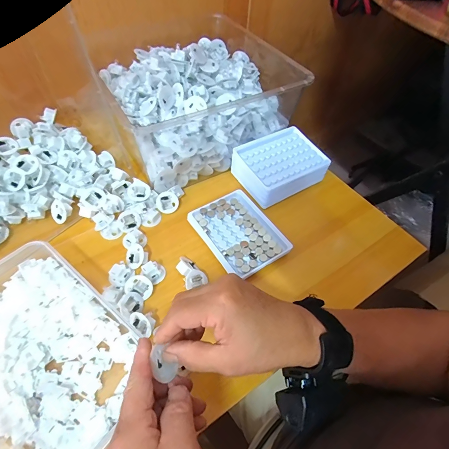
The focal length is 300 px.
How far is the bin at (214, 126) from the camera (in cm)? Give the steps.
Edge pixels: (137, 147), (312, 73)
Real size ~ 34.0 cm
Apparent size = sqrt((312 - 137)**2 + (147 - 73)**2) = 190 px
Depth = focal length * real size / apparent size = 300 * 34.0 / 190 = 53.7 cm
